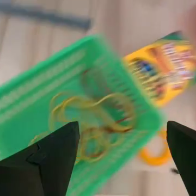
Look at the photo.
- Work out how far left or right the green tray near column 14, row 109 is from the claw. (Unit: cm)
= left: 10.4
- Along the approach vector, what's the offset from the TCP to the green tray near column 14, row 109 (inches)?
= 2.5
